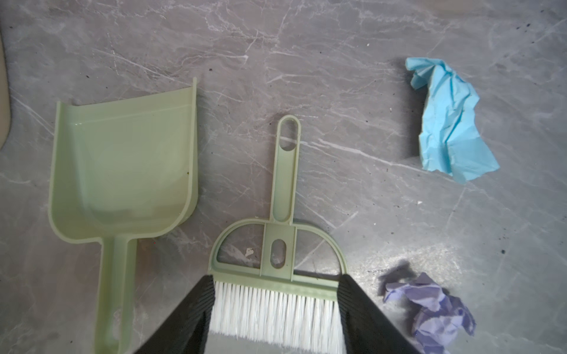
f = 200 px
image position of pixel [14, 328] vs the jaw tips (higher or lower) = lower
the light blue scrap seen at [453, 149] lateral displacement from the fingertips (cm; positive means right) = 12.2
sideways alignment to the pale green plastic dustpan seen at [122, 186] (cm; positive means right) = -13.4
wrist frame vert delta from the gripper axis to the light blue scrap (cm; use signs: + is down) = -4.1
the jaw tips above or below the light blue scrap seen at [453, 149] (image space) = below
